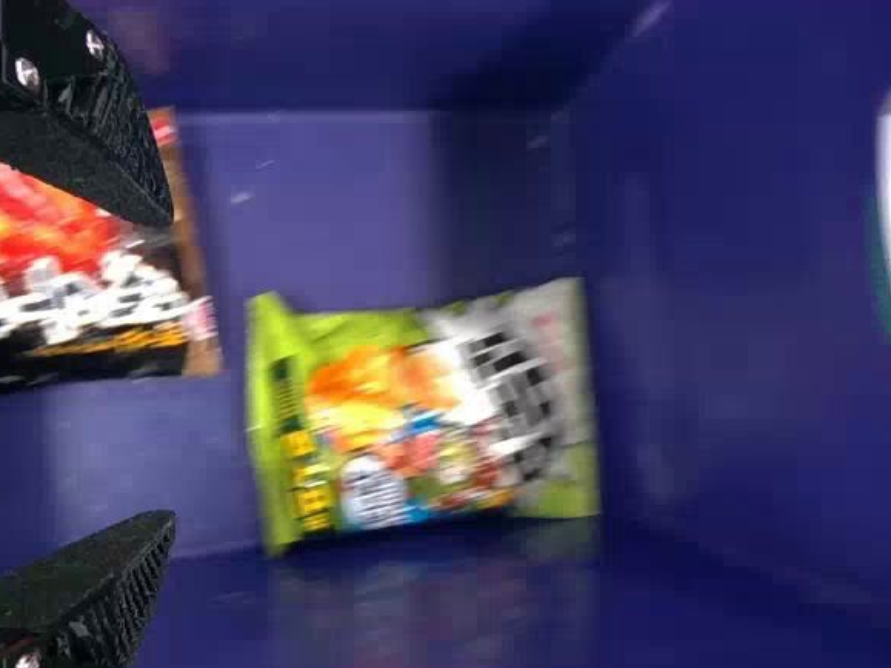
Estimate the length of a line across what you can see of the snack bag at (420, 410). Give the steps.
Real size: about 23.0 cm
Edges: (250, 425), (590, 396)
Size in pixels = sqrt((590 - 250)^2 + (425 - 396)^2) = 341 px
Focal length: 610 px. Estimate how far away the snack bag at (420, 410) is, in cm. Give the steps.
Depth = focal length * real size / size in pixels = 610 * 23.0 / 341 = 41.1 cm
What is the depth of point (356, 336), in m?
0.393
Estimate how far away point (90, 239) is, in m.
0.352
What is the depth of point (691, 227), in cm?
33.8
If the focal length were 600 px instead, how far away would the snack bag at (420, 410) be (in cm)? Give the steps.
Depth = focal length * real size / size in pixels = 600 * 23.0 / 341 = 40.5 cm
